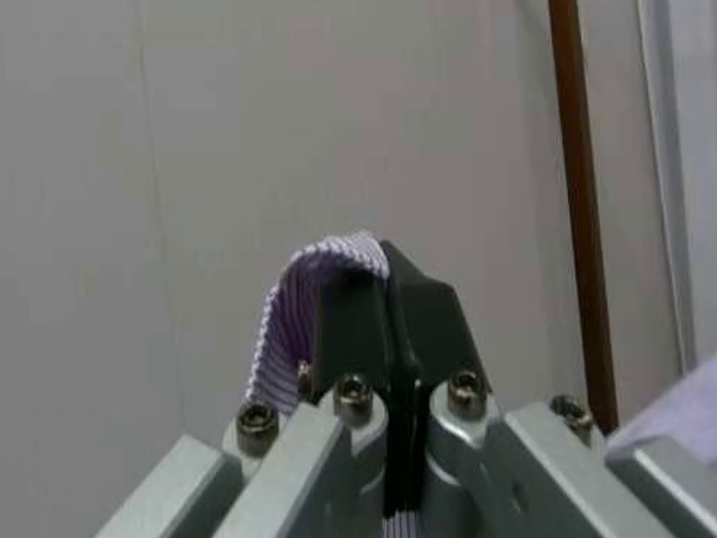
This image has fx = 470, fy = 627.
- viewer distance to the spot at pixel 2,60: 48.8 cm.
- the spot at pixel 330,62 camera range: 69.7 cm.
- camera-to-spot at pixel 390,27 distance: 75.6 cm.
